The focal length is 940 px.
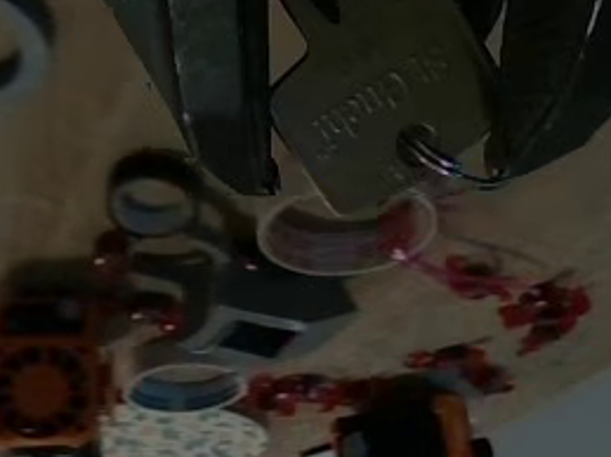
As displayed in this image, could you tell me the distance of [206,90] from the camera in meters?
0.084

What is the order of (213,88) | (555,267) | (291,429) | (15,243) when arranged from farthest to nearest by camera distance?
(291,429) > (555,267) > (15,243) > (213,88)

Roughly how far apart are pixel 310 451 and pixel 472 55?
66.7 centimetres

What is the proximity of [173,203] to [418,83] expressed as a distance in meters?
0.323

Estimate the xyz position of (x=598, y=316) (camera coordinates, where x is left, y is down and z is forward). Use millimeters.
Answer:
(-182, 56, 583)

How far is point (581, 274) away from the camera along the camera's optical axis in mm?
533

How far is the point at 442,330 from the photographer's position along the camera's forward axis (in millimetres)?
576

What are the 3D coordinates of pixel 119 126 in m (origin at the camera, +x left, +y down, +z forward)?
(0.075, -0.041, 0.380)

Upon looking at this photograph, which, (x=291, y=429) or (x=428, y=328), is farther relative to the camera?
(x=291, y=429)

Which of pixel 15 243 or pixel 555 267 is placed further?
pixel 555 267

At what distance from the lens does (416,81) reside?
10.0cm

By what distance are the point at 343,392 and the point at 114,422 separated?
0.522 ft

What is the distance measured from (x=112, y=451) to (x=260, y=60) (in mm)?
647

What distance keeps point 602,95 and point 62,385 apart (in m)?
0.408

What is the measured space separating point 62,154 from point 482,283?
0.806 feet

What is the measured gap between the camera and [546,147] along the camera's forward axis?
3.76 inches

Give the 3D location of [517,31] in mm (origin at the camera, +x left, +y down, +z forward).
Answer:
(-21, -20, 95)

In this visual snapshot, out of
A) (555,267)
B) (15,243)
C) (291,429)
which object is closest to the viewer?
(15,243)

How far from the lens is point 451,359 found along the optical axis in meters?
0.602

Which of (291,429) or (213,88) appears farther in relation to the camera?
(291,429)

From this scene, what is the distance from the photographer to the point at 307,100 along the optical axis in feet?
0.331

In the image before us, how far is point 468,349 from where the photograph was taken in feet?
1.969

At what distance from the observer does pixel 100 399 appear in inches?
18.23
